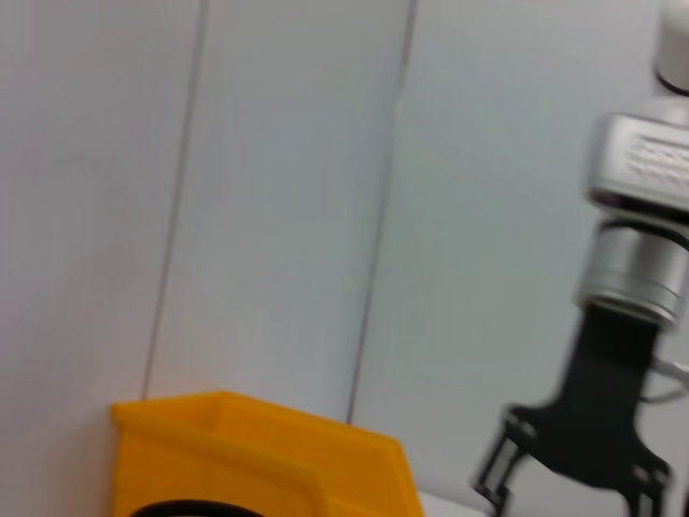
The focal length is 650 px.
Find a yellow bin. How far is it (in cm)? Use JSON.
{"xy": [273, 460], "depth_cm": 43.6}
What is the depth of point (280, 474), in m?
0.434
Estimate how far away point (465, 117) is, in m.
0.856
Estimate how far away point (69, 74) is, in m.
0.430
